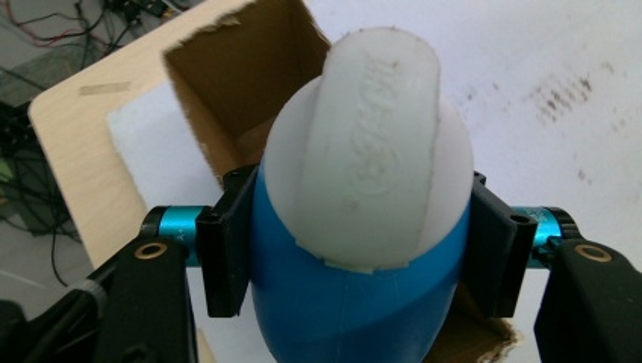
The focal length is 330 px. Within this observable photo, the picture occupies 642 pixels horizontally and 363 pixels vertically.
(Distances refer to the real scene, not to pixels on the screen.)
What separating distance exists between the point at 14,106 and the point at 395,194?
1472mm

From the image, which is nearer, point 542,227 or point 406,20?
point 542,227

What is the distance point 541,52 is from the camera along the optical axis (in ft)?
1.192

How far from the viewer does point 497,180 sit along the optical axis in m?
0.335

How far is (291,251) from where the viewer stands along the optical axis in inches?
3.02

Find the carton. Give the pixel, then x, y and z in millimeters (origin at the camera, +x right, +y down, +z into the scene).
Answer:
(227, 97), at (-79, -72, 279)

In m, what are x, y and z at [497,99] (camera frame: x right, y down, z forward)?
(0.191, -0.090, 0.354)

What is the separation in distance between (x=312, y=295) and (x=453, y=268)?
0.119 ft

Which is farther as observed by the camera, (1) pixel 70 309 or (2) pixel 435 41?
(2) pixel 435 41

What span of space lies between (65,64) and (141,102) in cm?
107.3

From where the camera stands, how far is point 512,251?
0.076 metres

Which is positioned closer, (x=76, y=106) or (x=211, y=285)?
(x=211, y=285)

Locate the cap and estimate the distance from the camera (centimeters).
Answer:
(371, 142), 6.2 centimeters

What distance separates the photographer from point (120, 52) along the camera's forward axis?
41.4 cm

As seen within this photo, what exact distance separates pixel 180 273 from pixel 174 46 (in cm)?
19.1

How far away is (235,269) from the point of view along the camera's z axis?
0.268 feet

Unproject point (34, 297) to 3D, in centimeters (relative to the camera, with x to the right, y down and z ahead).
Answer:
(-92.6, 37.3, 105.2)

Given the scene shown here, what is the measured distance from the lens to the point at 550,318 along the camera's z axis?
0.228ft

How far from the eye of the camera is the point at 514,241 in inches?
2.96
